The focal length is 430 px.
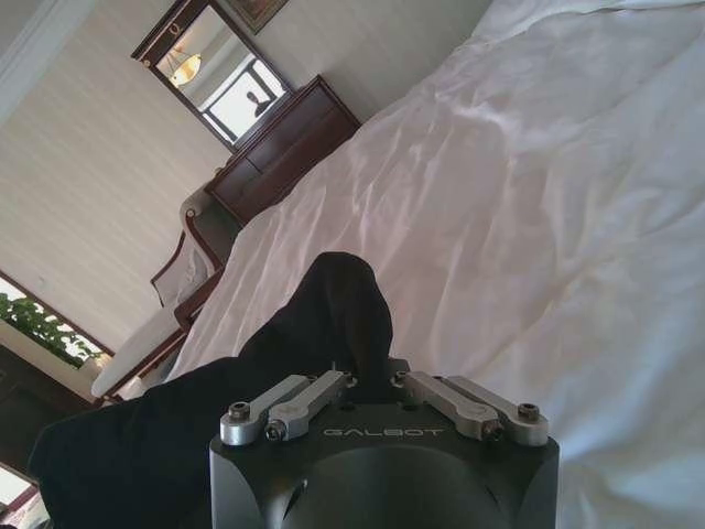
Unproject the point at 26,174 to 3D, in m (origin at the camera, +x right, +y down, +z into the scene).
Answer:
(-2.622, -0.765, 3.513)

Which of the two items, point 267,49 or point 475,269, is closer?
point 475,269

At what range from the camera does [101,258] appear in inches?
150.72

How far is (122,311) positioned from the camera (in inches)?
159.21

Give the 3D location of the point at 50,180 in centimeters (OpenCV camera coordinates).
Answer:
(-244.8, -72.5, 353.7)

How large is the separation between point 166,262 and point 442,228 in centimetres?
375.6

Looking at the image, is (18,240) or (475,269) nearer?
(475,269)

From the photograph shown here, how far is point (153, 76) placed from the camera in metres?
3.253

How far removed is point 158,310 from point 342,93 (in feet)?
8.438

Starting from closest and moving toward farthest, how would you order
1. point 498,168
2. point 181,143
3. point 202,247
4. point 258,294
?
point 498,168 → point 258,294 → point 202,247 → point 181,143

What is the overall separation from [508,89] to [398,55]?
286.2 centimetres

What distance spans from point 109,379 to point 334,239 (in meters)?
3.398

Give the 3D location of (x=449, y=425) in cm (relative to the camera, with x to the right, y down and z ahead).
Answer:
(3.2, 4.9, 13.5)

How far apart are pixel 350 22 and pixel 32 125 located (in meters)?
2.590

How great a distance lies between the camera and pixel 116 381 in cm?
346.9

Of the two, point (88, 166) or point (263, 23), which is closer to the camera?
point (263, 23)

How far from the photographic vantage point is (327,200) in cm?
107.5

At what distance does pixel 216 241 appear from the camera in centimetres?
317.2

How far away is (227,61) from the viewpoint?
3203 millimetres

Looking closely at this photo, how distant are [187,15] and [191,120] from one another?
72.6 cm

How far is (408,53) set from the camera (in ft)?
10.675

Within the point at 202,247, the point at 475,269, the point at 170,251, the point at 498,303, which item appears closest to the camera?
the point at 498,303

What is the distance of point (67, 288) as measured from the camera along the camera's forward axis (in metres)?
3.924
